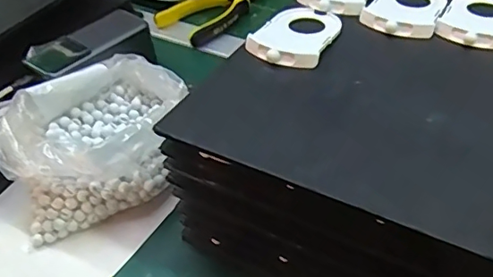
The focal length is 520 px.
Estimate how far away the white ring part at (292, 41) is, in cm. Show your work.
Edge pixels: (247, 37), (337, 36)
Actual size ~ 7.0 cm
Size in pixels = sqrt((337 - 247)**2 + (37 - 36)**2) = 90 px
Distance from the camera = focal length * actual size / size in pixels = 520 * 7.0 / 90 = 40.4 cm
